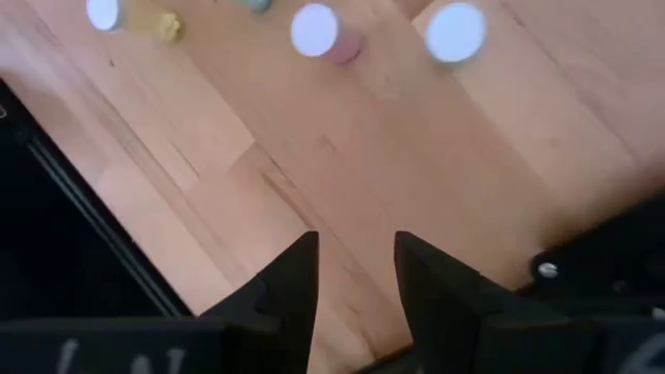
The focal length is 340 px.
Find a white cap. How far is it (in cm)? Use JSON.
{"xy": [455, 34], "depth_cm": 14.9}
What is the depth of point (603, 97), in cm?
18.6
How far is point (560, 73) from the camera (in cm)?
19.0
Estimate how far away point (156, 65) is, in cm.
27.5
